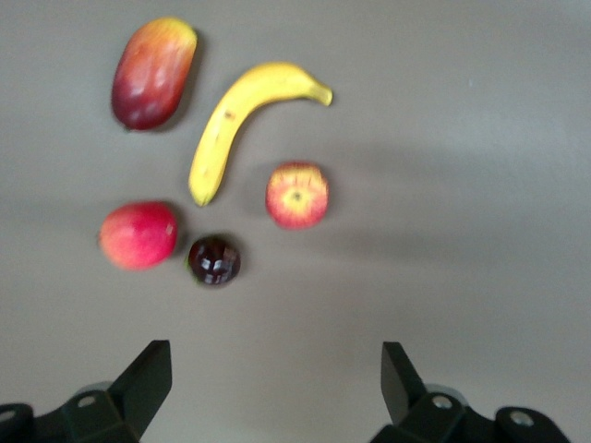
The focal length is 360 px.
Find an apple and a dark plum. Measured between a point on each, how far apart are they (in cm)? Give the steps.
Apple: pixel (296, 198), depth ~ 36.3 cm
Dark plum: pixel (214, 258), depth ~ 39.0 cm
Offset across the image ~ 11.0 cm
Depth offset = 39.0 - 36.3 = 2.7 cm
Distance = sqrt(offset across the image**2 + depth offset**2) = sqrt(11.0**2 + 2.7**2) = 11.3 cm
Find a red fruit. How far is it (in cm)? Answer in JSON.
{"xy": [154, 64], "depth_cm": 34.4}
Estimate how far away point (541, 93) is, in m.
0.40
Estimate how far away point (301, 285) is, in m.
0.45
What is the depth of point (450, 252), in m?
0.44
